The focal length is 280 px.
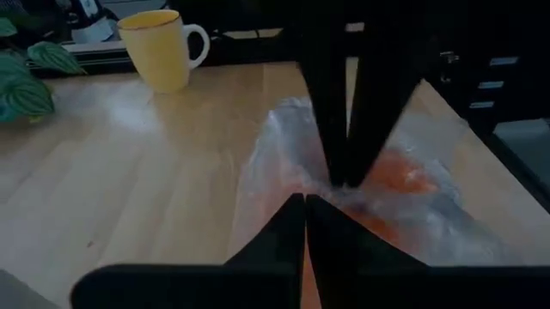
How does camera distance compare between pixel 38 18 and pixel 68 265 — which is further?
pixel 38 18

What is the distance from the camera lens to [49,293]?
0.210 metres

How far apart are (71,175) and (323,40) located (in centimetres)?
33.6

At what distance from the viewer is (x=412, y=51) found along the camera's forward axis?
83 millimetres

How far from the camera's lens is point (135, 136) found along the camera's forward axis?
35.8 cm

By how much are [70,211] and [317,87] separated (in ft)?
0.943

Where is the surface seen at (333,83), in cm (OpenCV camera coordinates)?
(1.9, -2.5, 9.4)

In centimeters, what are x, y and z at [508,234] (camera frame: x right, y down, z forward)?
(18.8, 6.3, 22.3)

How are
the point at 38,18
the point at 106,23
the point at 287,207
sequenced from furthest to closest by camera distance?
1. the point at 106,23
2. the point at 38,18
3. the point at 287,207

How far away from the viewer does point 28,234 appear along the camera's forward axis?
25.2 cm

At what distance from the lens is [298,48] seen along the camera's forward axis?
0.286 feet

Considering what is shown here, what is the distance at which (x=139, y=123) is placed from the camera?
14.87 inches

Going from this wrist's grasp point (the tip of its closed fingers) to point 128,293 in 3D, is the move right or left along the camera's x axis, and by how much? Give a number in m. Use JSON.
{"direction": "left", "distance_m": 0.029}

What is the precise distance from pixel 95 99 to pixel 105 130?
9.9 cm

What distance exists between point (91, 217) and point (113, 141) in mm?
122

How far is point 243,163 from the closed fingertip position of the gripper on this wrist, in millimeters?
202

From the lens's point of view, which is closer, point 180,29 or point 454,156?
point 454,156

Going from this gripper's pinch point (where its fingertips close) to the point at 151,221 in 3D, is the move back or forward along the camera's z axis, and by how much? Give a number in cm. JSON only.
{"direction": "forward", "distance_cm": 14.5}

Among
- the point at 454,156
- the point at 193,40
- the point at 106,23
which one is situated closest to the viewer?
the point at 454,156

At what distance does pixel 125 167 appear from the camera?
0.313 metres

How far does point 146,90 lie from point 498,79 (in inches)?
24.70

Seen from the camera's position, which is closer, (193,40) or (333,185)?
(333,185)

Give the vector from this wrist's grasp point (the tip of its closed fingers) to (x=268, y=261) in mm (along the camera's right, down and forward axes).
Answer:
(-12, 3, -51)

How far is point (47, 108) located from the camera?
1.225ft

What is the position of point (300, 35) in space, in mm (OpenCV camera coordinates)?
(7, -36, 82)

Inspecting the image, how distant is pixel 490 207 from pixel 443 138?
0.098 metres

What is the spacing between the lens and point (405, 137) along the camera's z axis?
1.056ft
